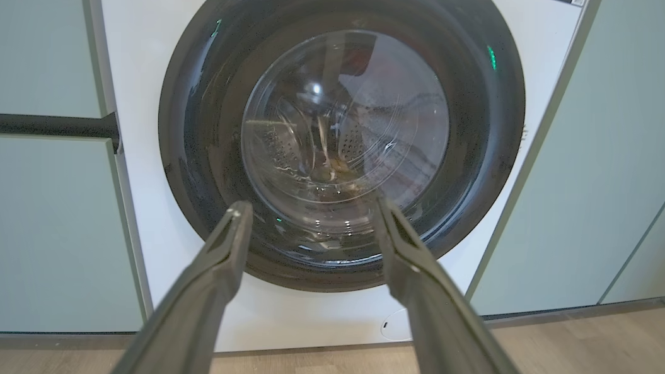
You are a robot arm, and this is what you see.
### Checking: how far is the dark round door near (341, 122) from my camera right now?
Estimated at 44.1 centimetres.

